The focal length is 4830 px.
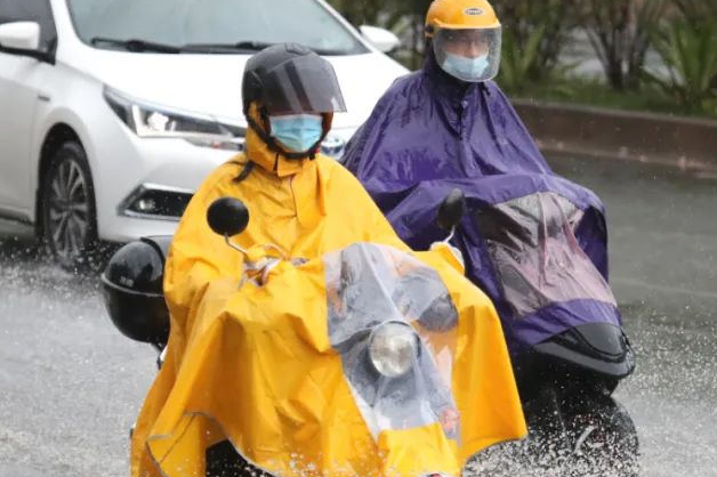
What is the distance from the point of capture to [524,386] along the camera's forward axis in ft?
44.2

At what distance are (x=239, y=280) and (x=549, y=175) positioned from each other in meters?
2.65

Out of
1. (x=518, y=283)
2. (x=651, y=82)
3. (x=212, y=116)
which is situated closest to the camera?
(x=518, y=283)

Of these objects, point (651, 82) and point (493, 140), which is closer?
point (493, 140)

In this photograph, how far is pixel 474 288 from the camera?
37.9 feet

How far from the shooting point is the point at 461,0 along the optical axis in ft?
45.9

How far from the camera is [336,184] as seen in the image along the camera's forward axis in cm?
1203

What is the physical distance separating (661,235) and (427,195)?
11814 millimetres

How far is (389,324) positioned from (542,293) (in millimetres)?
2326

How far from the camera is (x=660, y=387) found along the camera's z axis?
17663 mm

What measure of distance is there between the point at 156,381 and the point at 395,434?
56.5 inches

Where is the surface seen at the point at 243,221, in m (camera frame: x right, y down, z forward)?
(-0.26, -0.04, 11.08)

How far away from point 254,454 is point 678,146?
20898 millimetres

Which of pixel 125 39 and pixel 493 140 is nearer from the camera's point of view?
pixel 493 140

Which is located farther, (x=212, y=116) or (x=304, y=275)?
(x=212, y=116)

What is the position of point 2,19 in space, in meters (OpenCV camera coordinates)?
(-1.79, -1.10, 24.26)

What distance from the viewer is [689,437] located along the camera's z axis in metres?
16.0

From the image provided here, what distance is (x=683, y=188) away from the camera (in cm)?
2896

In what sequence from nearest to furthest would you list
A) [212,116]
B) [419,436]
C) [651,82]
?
[419,436] < [212,116] < [651,82]

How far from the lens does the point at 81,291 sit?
843 inches

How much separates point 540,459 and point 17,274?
9164 mm

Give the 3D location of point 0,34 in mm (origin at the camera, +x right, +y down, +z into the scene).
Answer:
(-1685, -959, 22745)

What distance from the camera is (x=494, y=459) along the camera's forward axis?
1372 centimetres
